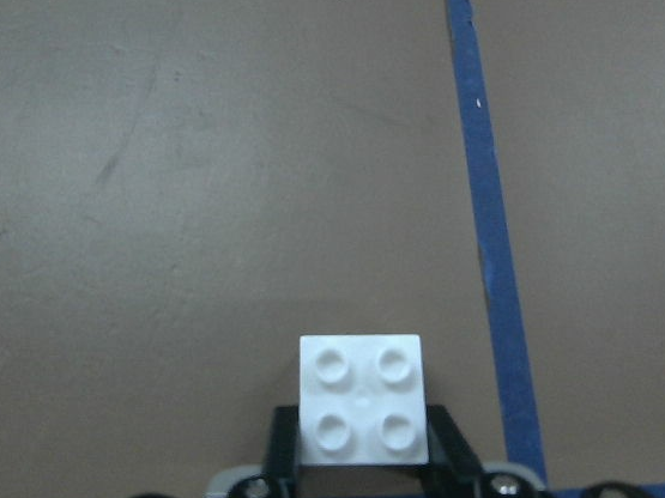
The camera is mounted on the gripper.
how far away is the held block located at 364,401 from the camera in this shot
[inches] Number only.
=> 5.7
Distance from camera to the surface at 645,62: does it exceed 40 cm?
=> No.
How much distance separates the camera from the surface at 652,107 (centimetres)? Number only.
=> 19.2
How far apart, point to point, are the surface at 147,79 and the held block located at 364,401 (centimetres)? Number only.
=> 13.6
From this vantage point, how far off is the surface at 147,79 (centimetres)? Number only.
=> 19.8
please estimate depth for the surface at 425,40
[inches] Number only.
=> 8.0
